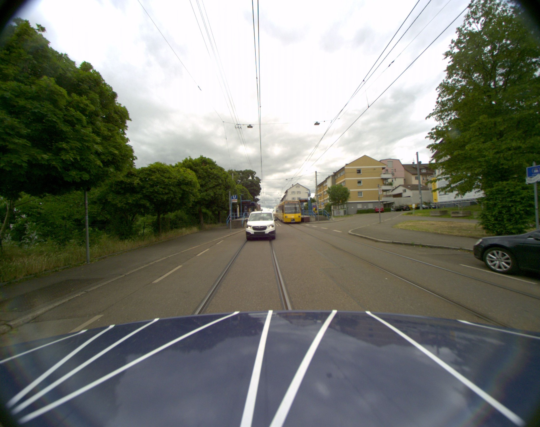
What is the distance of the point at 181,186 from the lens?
10.6m

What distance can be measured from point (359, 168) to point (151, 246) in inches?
1832

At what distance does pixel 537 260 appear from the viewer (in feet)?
12.8

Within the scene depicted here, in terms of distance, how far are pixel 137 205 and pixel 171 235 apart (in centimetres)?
436

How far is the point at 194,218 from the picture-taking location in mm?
18896

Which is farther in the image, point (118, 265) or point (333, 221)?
point (333, 221)

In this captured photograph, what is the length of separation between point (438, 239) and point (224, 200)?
15.9m

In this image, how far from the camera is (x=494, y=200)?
8.05 meters

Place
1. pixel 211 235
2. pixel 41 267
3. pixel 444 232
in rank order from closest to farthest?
pixel 41 267
pixel 444 232
pixel 211 235

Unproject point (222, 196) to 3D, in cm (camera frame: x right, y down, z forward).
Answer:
(-466, -179, 1816)

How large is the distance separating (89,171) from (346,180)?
47099 mm

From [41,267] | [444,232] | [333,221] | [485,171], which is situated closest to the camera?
[41,267]

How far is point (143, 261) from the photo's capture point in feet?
24.0

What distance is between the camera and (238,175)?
60121 millimetres

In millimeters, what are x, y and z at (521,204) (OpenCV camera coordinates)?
(9626, -440, 7286)

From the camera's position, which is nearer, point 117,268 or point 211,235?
point 117,268

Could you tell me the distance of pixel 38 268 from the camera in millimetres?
5530

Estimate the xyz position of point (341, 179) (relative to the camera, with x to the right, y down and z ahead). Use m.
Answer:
(17.89, -9.09, 47.86)

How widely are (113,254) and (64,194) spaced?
13.5ft

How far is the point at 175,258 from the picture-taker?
7.79m

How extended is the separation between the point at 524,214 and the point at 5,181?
15.2m

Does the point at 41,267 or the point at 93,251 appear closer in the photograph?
the point at 41,267

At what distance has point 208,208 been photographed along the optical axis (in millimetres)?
23045
